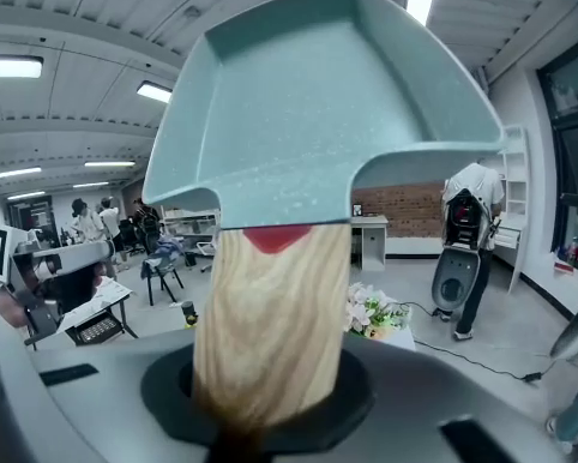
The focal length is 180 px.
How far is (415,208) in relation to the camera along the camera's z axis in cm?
288.5

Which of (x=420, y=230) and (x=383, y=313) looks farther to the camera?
(x=420, y=230)

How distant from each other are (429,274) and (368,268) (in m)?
0.954

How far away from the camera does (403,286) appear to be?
2.258 metres

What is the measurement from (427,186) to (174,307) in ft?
14.392

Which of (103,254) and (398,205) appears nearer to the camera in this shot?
(103,254)

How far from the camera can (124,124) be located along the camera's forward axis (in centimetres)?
231.1

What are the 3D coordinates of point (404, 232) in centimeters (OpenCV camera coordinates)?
(207.6, 1.6, 303.8)

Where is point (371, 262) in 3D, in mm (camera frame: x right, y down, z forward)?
(1348, 497, 2876)

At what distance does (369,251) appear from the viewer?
3.105 m

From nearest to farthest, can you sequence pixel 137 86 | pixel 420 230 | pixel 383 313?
1. pixel 383 313
2. pixel 137 86
3. pixel 420 230

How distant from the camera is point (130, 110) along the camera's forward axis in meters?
2.013

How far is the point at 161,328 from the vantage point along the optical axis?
169.1 cm

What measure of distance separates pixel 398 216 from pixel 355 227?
3.292 feet

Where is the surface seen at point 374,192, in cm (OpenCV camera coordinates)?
(151.7, -67.4, 306.2)

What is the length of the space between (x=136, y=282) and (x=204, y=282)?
159.7cm

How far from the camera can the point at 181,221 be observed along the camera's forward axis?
410.1cm

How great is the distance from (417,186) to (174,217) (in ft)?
17.743

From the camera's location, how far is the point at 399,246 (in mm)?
3099

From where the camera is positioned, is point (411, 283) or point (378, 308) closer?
point (378, 308)

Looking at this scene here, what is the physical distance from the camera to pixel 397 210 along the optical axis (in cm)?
300.1

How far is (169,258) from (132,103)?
258.7 cm

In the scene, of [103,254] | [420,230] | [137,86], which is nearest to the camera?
[103,254]
